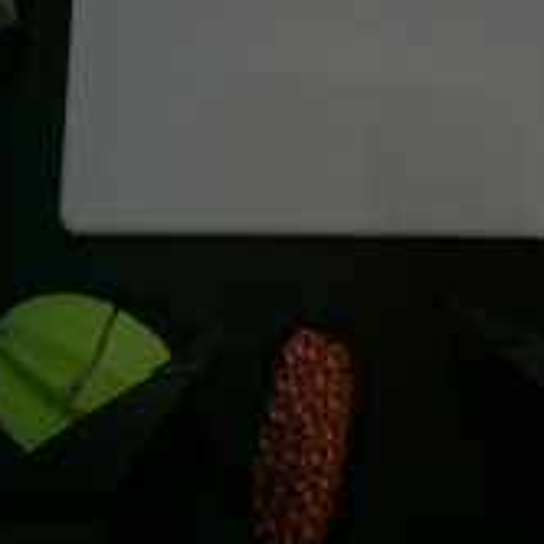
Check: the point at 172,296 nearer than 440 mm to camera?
yes
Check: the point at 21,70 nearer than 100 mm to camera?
no
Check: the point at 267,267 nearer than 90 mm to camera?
no
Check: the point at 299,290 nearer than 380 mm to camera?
yes
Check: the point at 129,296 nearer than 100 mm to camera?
no
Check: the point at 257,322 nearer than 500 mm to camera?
yes
